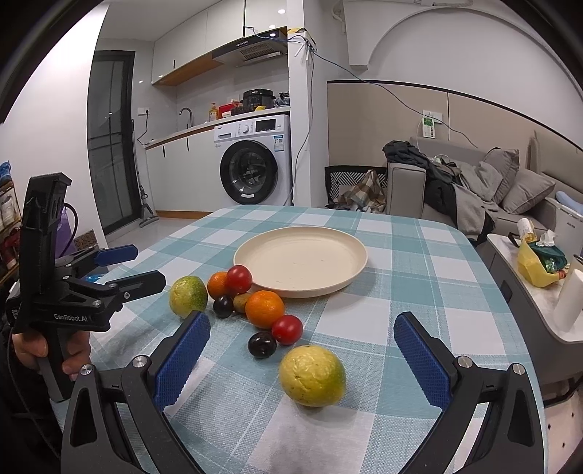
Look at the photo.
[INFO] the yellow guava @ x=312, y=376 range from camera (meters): 0.135
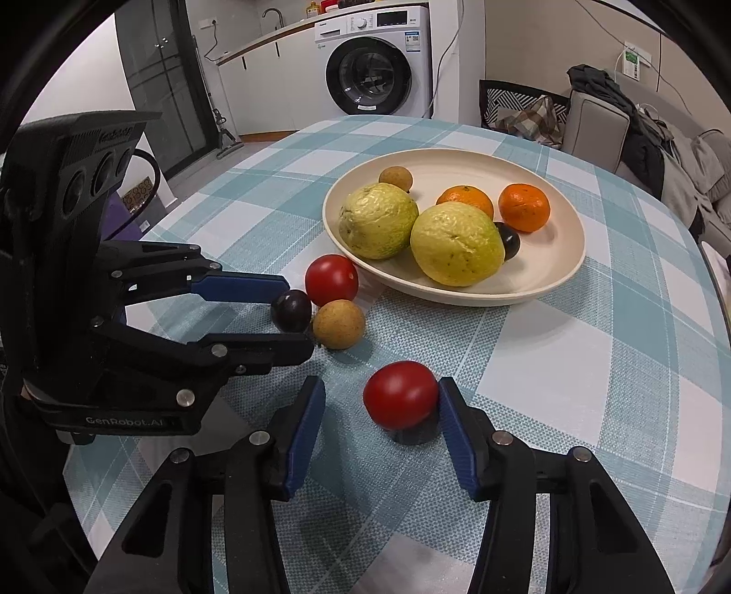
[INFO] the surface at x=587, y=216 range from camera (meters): 0.217
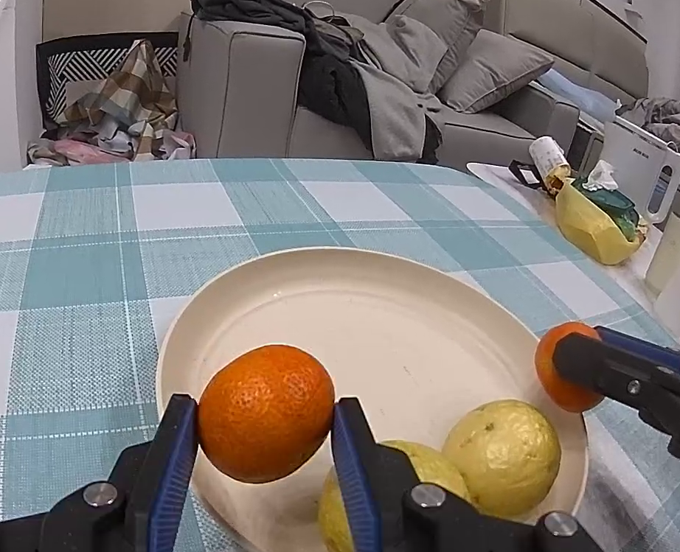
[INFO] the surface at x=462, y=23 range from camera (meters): 1.823
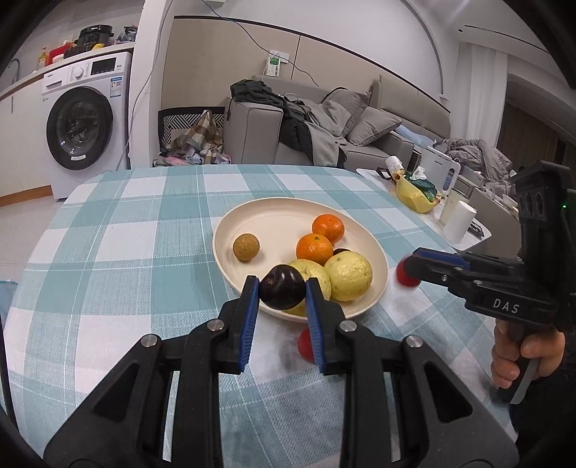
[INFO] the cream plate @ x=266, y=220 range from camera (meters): 0.342
